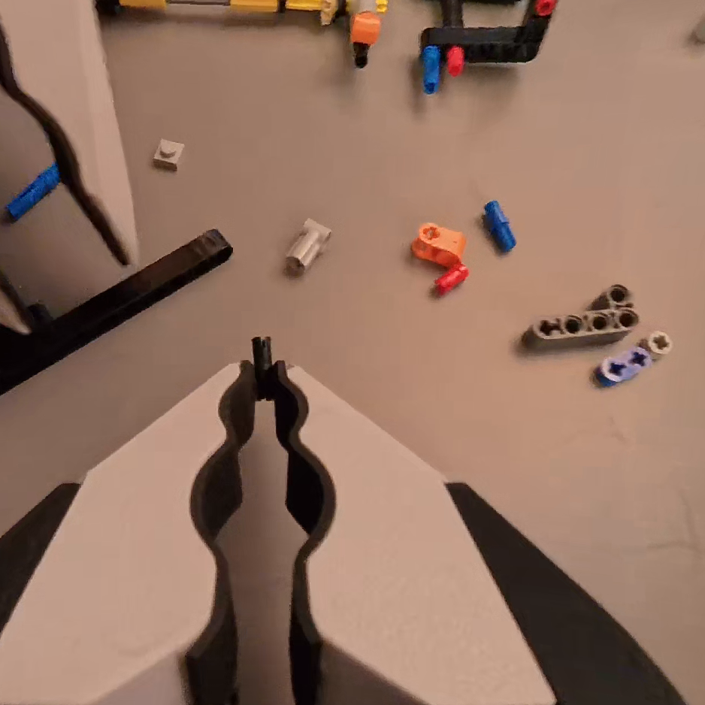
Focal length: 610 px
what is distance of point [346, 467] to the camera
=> approximately 9.7 cm
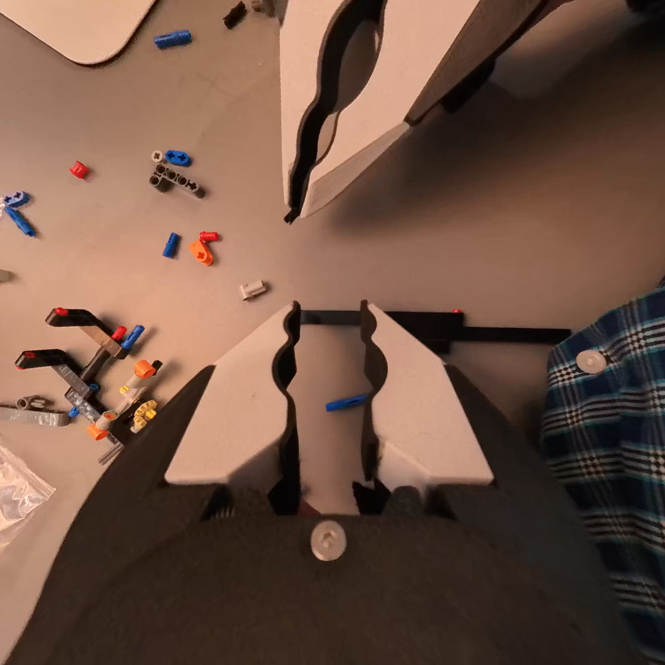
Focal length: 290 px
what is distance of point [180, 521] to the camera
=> approximately 5.5 cm
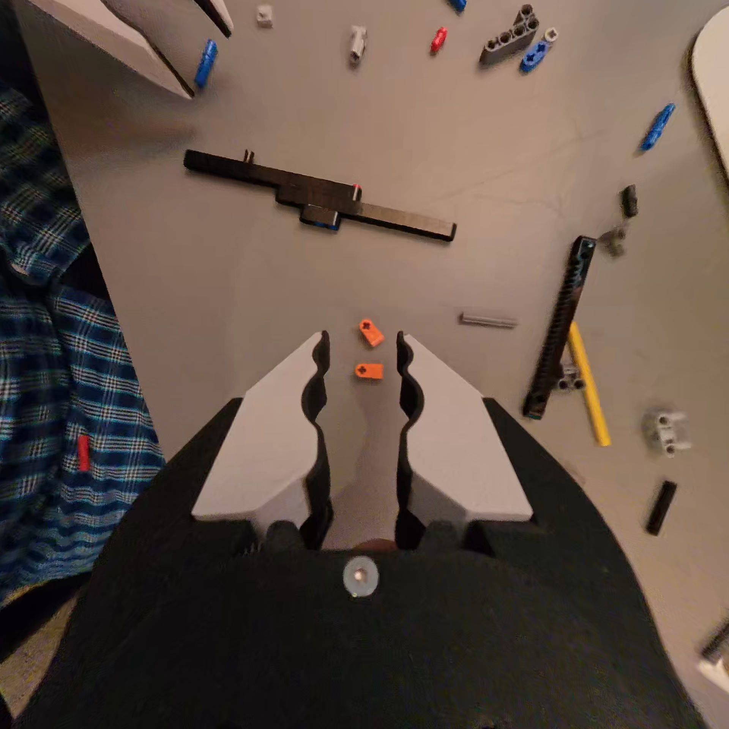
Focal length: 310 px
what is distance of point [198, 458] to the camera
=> approximately 7.3 cm
